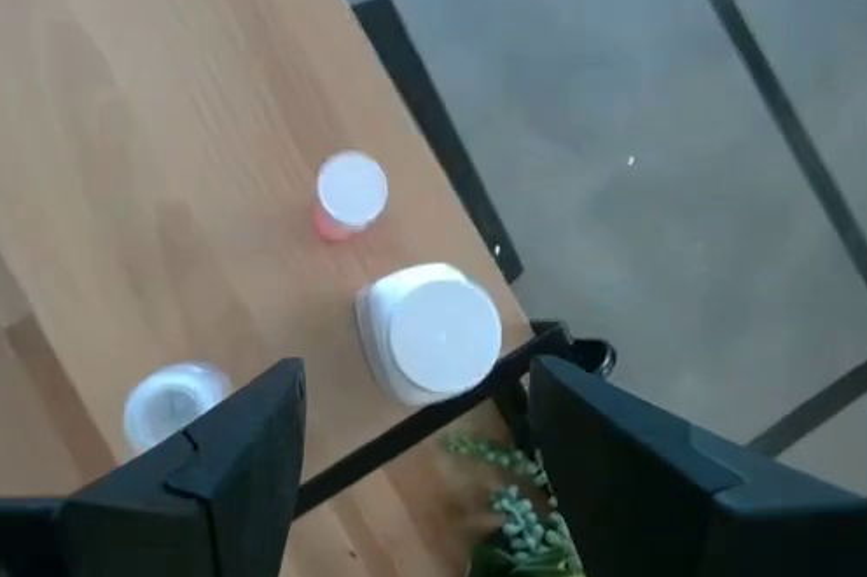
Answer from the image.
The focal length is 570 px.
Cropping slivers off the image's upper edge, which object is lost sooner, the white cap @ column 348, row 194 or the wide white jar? The white cap.
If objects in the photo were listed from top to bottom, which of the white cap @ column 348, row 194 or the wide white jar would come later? The wide white jar.
